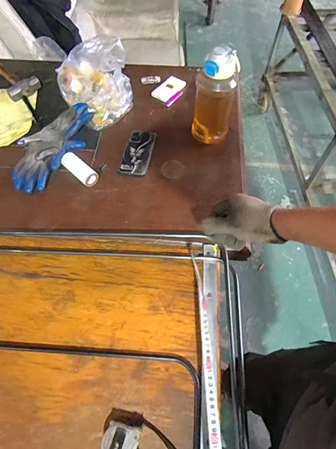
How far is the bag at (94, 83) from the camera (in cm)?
89.1
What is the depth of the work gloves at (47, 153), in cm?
81.9
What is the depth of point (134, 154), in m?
0.82
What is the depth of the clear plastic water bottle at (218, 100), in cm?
76.3
